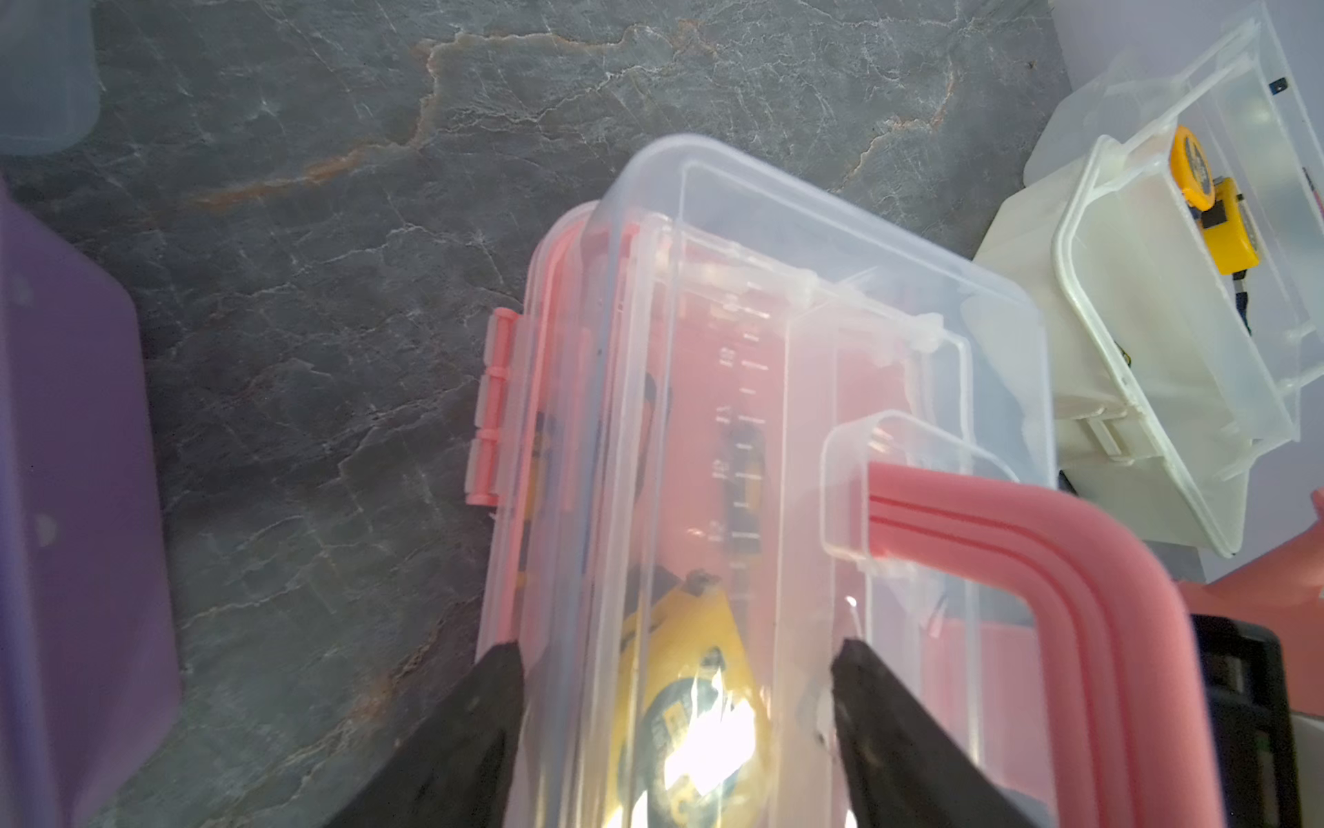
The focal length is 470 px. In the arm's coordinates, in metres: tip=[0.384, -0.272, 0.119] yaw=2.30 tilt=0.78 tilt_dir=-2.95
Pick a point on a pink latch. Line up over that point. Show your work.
Pink latch: at (480, 478)
Spot straight below the gripper: (548, 585)
Gap right in the image ≈ -0.031 m
Gap up in the image ≈ 0.039 m
Image right, in the arm's axes = (cos(yaw), sin(yaw)) = (cos(2.30), sin(2.30)) = (-0.666, 0.746)
Image up, in the arm's axes = (-sin(yaw), cos(yaw)) = (-0.746, -0.666)
Move = gap right × image right + gap up × image up = -0.031 × (-0.666, 0.746) + 0.039 × (-0.746, -0.666) = (-0.008, -0.049) m
Target = tip + move = (0.384, -0.272) + (-0.008, -0.049) = (0.376, -0.321) m
Distance to move = √((-0.008)² + (-0.049)²) = 0.050 m
Lined up to begin with (within 0.02 m)? 0.050 ≥ 0.02, so no
